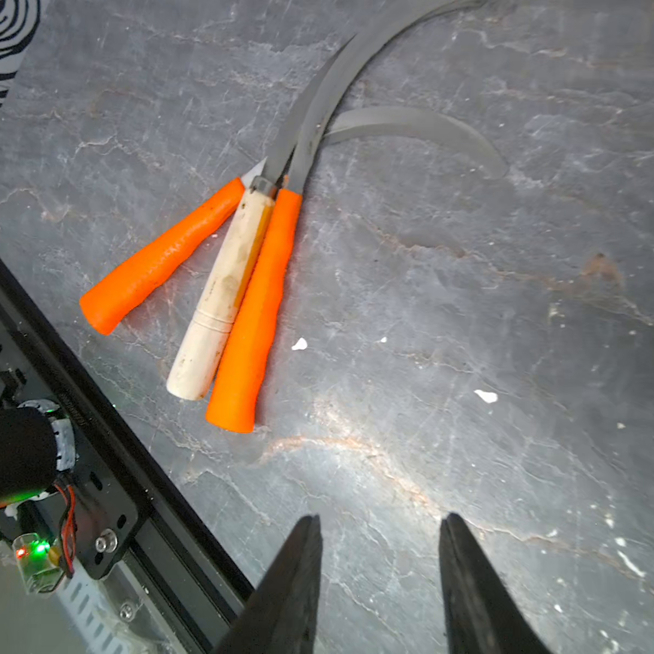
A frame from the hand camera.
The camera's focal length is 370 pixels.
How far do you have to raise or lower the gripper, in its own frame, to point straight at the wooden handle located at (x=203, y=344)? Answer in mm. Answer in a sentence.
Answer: The up/down offset of the wooden handle located at (x=203, y=344) from the tool axis, in the end effector's frame, is 21 mm down.
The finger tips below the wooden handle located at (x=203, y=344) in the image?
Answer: Yes.
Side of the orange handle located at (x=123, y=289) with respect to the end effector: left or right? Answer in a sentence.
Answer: The orange handle located at (x=123, y=289) is positioned to the gripper's left.
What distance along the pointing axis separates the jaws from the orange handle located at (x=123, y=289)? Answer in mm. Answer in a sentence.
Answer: Ignoring sideways offset, the orange handle located at (x=123, y=289) is ahead of the fingertips along the tool axis by 175 mm.
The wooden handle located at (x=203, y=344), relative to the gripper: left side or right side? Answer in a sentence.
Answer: The wooden handle located at (x=203, y=344) is positioned to the gripper's left.
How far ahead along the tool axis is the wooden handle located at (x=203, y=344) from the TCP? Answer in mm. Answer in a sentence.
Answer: The fingertips would come level with the wooden handle located at (x=203, y=344) after a forward move of 132 mm.
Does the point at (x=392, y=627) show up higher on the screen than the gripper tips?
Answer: No.
